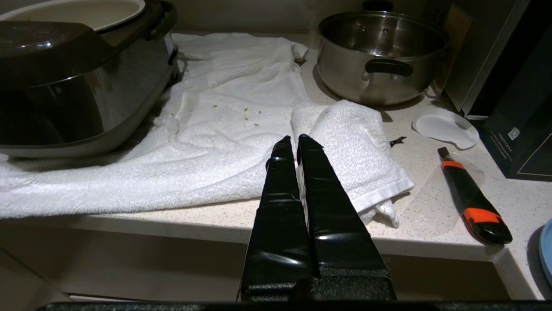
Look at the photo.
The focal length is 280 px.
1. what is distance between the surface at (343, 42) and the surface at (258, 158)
It comes to 39.6 cm.
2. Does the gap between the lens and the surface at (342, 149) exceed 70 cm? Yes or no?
no
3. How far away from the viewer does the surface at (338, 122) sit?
Around 38.7 cm.
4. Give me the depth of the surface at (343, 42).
65.2 cm.
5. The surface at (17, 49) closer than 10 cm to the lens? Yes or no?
no
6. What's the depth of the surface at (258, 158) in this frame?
Approximately 43.4 cm.
